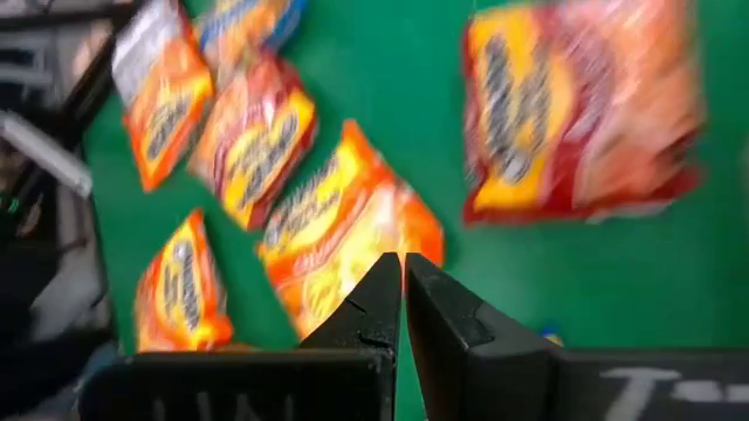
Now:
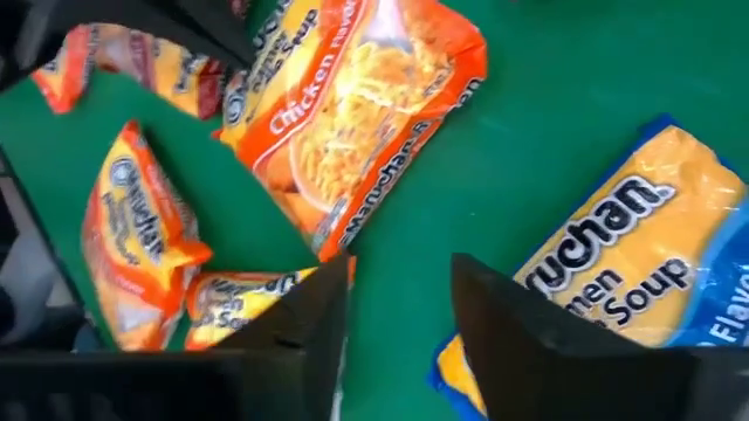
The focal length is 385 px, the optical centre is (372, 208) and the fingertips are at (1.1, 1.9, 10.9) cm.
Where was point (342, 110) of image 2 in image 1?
[343, 269]
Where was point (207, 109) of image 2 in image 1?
[254, 225]
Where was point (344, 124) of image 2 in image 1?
[342, 279]
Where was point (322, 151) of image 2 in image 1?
[325, 293]
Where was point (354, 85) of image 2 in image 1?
[353, 255]
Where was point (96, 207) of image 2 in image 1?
[156, 275]
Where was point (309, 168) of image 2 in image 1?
[314, 302]
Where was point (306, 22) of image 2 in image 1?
[331, 198]
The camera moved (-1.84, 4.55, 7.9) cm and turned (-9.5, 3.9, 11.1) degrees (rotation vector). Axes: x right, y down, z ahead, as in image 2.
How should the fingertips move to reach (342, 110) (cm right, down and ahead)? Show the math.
Match in image 1: (343, 269)
Lens distortion: small
Without the rotation = (343, 269) rotated by (9.5, -3.9, -11.1) degrees = (323, 212)
Parallax in y = 212 - 110 = 102 px
Pixels from centre = 212 - 208 = 4 px
Depth = (focal length * move down - pixels from centre * move ahead) / parallax = (385 * 4.55 - 4 * 7.9) / 102 = (1751.75 - 31.6) / 102 = 1720.15 / 102 = 16.9 cm
Right of the camera = (x - centre x) * depth / focal length = (342 - 372) * 16.9 / 385 = -1.3 cm
Down from the camera = (y - centre y) * depth / focal length = (110 - 208) * 16.9 / 385 = -4.3 cm
Offset = (right, down, depth) - fingertips = (-1.3, -4.3, 16.9) - (1.1, 1.9, 10.9) = (-2.4, -6.2, 6.0) cm
Would the fingertips close on that exact spot? no
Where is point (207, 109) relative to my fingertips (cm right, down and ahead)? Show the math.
Match in image 1: (254, 225)
Lens distortion: small
Without the rotation = (254, 225) rotated by (9.5, -3.9, -11.1) degrees = (224, 187)
Parallax in y = 187 - 109 = 78 px
Pixels from centre = 187 - 208 = -21 px
Depth = (focal length * move down - pixels from centre * move ahead) / parallax = (385 * 4.55 - (-21) * 7.9) / 78 = (1751.75 - (-165.9)) / 78 = 1917.65 / 78 = 24.6 cm
Right of the camera = (x - centre x) * depth / focal length = (207 - 372) * 24.6 / 385 = -10.5 cm
Down from the camera = (y - centre y) * depth / focal length = (109 - 208) * 24.6 / 385 = -6.3 cm
Offset = (right, down, depth) - fingertips = (-10.5, -6.3, 24.6) - (1.1, 1.9, 10.9) = (-11.6, -8.2, 13.7) cm
Would the fingertips close on that exact spot? no
